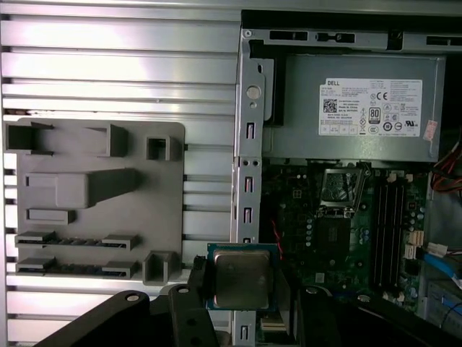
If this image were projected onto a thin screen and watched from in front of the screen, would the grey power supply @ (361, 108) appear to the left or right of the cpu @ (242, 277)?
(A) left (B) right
B
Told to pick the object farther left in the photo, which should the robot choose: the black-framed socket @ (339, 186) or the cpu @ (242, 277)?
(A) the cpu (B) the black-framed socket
A
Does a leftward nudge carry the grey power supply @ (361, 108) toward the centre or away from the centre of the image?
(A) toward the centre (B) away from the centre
A
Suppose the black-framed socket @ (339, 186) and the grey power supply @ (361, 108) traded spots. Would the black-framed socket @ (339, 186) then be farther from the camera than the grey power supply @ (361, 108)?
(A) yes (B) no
B
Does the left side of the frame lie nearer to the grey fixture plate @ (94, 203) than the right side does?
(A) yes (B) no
A
